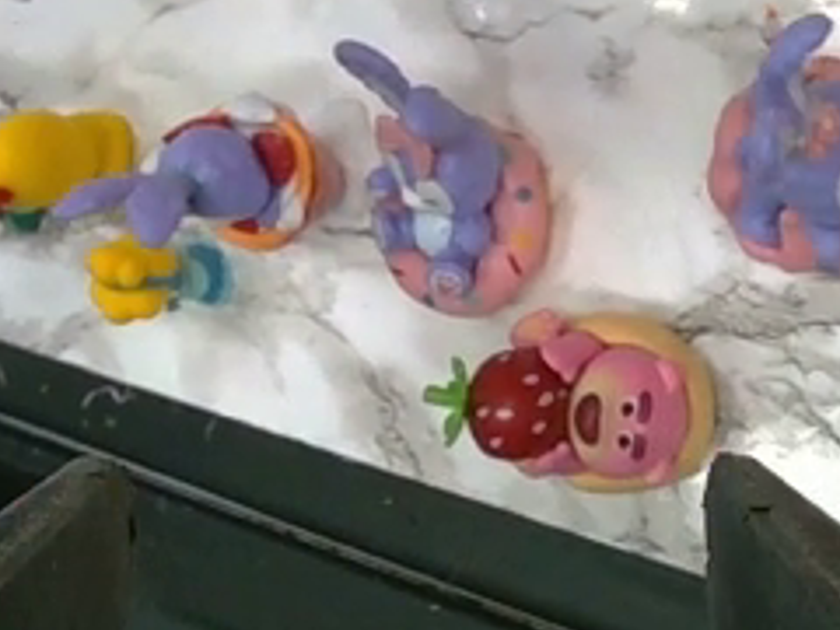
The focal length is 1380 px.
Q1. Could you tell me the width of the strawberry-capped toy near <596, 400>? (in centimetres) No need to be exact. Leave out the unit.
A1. 5

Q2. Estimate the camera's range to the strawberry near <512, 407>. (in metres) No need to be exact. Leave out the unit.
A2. 0.38

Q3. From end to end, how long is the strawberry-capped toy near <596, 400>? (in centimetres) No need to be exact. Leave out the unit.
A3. 8

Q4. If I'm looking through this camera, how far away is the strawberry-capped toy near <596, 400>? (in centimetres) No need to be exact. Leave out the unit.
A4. 37

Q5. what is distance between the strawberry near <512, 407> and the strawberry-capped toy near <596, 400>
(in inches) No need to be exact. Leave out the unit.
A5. 1

